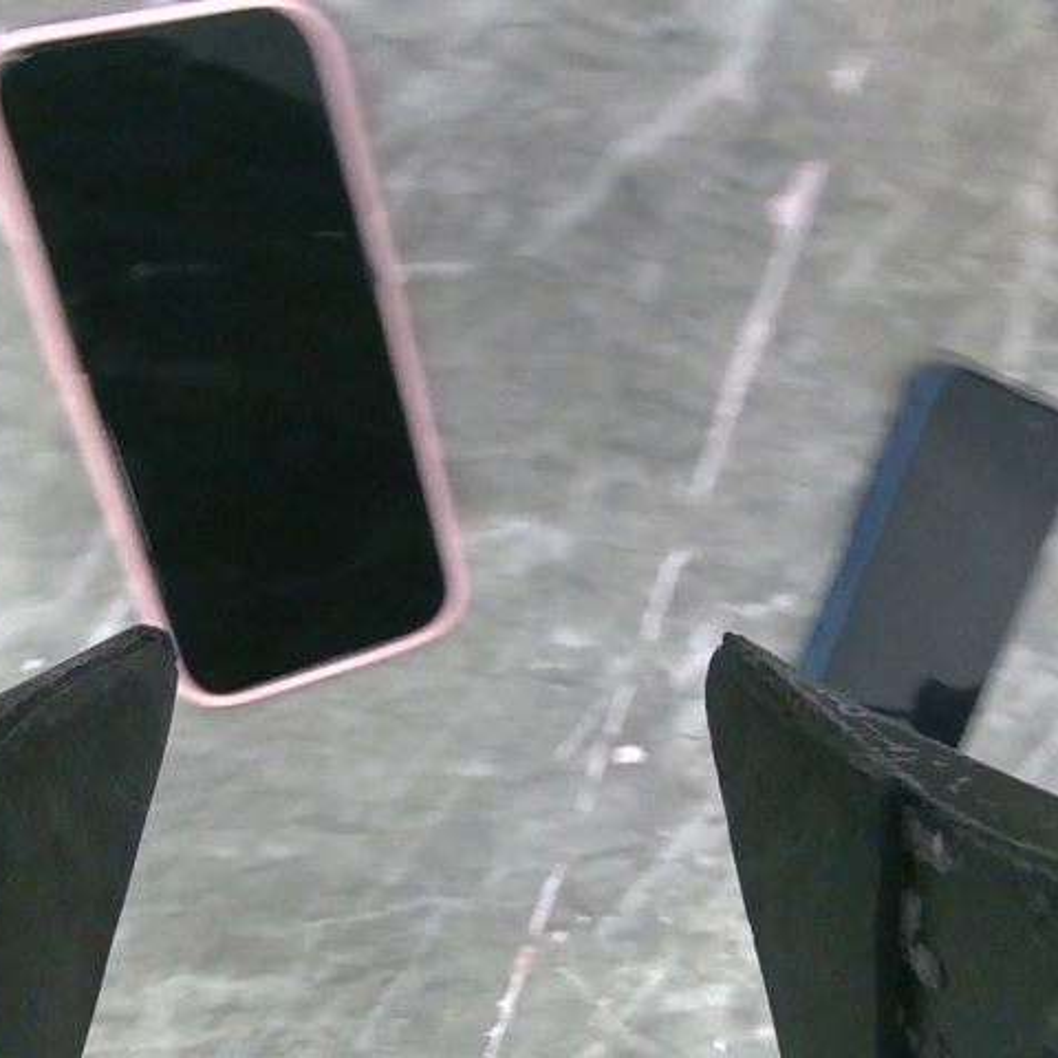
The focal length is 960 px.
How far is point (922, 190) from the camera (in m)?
0.28
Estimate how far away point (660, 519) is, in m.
0.27
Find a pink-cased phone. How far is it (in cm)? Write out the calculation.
Position in the image: (214, 355)
Edge pixels: (57, 388), (401, 285)
Size in pixels = √((401 − 57)² + (388 − 285)²) = 359 px
True size ≈ 8.1 cm
Depth = focal length × true size ÷ size in pixels = 960 × 8.1 ÷ 359 = 21.7 cm
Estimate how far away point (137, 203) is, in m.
0.20
